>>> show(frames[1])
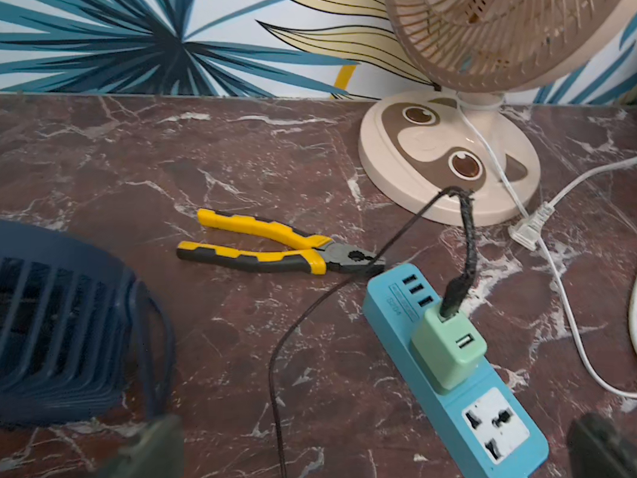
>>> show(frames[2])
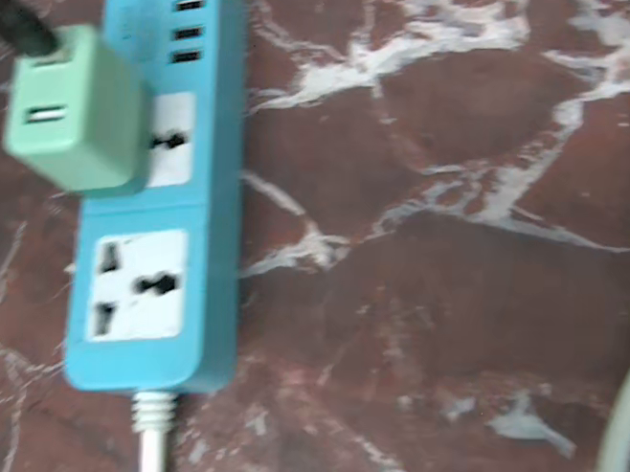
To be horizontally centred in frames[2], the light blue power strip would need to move right.
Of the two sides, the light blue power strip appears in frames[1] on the right.
